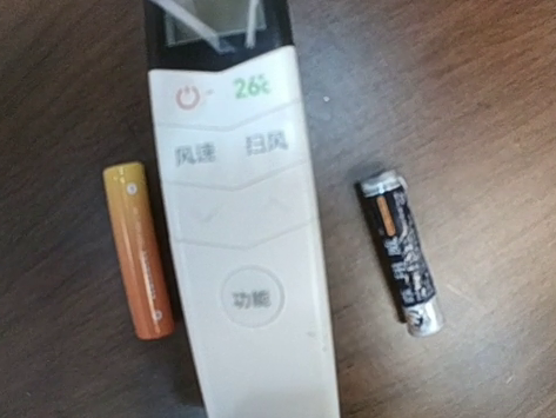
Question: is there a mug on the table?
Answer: no, there's no mug in view.

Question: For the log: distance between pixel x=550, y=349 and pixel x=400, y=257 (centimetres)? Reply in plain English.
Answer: ~6.7 cm

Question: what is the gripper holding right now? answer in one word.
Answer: nothing

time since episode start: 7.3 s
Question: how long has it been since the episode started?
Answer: 7.3 s

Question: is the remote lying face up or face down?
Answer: the remote is lying face up.

